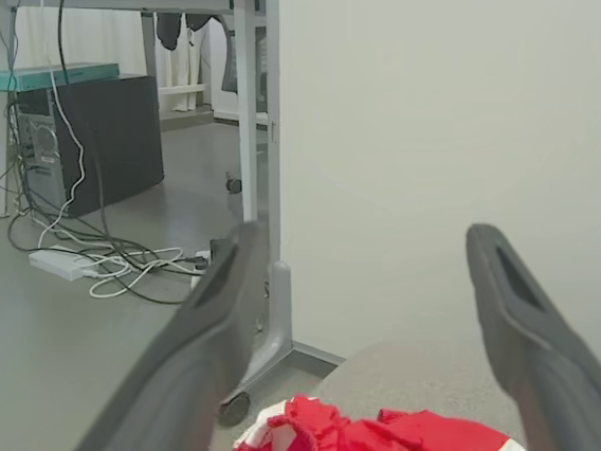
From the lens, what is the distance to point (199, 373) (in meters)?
0.076

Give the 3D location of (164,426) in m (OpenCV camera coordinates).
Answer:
(-0.017, 0.025, 0.069)

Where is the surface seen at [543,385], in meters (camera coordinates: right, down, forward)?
(0.033, 0.022, 0.067)

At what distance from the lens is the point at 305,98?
35.34 inches

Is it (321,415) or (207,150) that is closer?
(321,415)

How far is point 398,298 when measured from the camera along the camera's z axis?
904mm

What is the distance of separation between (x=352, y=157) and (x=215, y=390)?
816mm

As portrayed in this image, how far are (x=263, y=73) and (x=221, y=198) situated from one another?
1.175 m

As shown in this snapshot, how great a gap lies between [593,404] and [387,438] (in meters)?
0.340

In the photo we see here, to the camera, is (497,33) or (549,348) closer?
(549,348)

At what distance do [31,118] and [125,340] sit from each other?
1085mm

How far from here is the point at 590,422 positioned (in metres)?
0.060

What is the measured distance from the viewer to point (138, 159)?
221.2 centimetres

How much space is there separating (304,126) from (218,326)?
859 mm

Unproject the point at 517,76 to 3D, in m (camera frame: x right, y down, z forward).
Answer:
(0.301, -0.207, 0.674)

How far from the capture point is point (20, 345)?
1.297 metres

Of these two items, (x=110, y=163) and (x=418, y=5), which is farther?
(x=110, y=163)

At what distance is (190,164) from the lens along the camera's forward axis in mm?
2649

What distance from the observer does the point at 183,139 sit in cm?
320.2

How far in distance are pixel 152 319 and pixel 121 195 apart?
3.153 ft

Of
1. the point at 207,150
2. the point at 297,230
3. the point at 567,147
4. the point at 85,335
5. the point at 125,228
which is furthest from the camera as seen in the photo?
the point at 207,150

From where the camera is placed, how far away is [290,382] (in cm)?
105.2

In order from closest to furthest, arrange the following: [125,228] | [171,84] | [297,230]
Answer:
[297,230], [125,228], [171,84]
